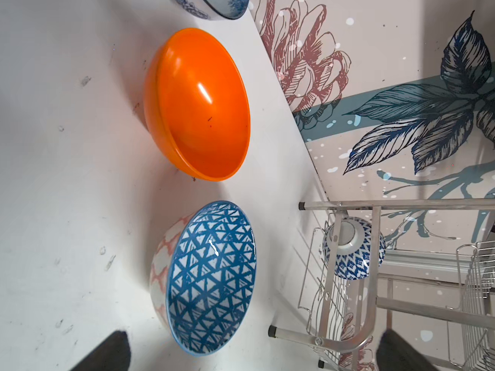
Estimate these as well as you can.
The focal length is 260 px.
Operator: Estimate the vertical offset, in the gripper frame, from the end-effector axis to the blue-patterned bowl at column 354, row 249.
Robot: down 7.4 inches
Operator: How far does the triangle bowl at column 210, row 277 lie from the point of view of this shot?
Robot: ~10.4 inches
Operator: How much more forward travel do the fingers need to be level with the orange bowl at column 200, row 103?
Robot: ~7.9 inches
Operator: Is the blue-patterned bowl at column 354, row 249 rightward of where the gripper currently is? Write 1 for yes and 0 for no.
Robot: 1
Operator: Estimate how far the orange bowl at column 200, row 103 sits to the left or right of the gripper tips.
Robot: left 1.8 inches
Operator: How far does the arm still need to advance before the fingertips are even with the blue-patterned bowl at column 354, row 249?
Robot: ~11.5 inches
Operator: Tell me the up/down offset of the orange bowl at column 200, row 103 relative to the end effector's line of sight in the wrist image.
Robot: up 2.0 inches
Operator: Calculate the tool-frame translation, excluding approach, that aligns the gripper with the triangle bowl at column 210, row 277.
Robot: left 1.6 inches, then down 4.0 inches
